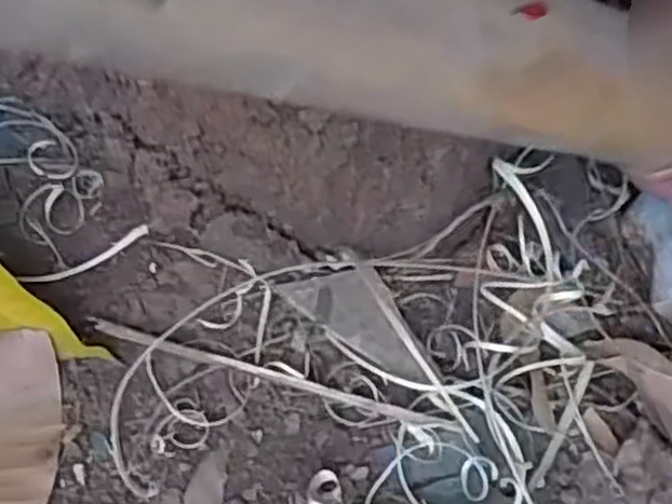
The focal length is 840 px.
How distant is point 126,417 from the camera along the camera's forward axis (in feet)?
1.155

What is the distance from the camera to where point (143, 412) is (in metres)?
0.353

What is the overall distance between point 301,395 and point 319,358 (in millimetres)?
22

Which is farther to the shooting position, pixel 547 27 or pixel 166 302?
pixel 166 302

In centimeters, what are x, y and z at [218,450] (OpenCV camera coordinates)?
(-5.0, 8.4, 35.2)

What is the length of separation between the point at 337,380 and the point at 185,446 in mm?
77

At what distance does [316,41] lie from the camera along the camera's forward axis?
0.165 m

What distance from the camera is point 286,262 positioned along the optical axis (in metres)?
0.411

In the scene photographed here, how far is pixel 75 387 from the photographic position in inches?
14.00

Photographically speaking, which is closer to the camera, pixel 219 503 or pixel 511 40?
pixel 511 40

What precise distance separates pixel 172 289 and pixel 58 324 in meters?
0.059

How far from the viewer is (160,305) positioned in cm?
38.3

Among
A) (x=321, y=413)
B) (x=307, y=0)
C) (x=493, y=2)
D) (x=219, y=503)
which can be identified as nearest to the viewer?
(x=307, y=0)

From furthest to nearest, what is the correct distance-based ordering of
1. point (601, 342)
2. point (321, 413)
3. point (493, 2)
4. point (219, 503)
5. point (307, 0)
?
point (601, 342) → point (321, 413) → point (219, 503) → point (493, 2) → point (307, 0)

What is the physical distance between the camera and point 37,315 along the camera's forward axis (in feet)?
1.132

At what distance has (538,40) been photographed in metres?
0.209

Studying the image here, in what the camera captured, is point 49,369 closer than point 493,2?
No

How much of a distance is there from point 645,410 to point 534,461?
0.207 ft

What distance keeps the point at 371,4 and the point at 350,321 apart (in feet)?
0.783

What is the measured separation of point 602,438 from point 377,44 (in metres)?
0.278

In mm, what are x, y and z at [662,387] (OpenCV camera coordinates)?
(150, 63, 395)

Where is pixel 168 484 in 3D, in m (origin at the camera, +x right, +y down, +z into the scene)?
(-0.069, 0.095, 0.339)

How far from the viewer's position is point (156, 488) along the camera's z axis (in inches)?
13.27
